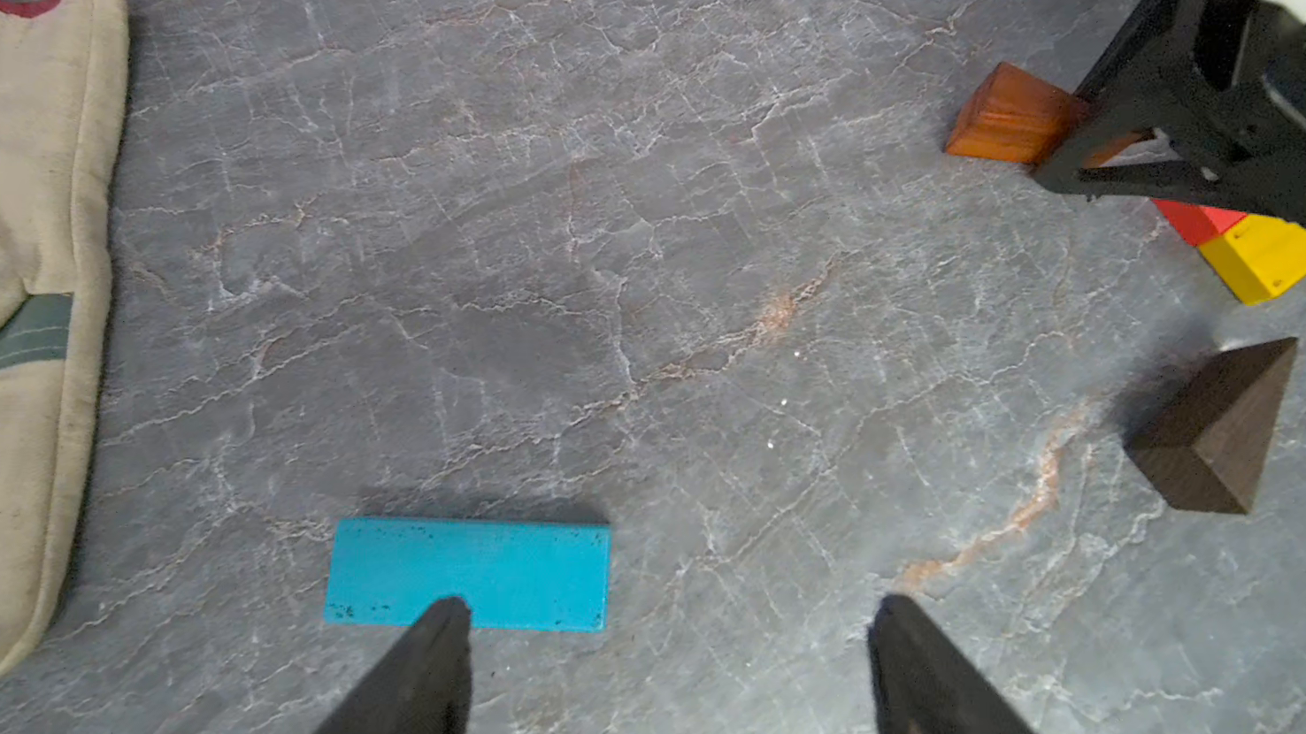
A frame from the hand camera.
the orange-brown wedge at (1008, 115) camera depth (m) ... 0.232
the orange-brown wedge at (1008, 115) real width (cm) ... 3.8
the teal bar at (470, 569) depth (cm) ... 19.5
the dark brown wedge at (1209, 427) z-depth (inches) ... 7.9
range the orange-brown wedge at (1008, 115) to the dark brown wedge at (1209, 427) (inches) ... 4.8
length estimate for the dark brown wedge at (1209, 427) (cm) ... 6.2
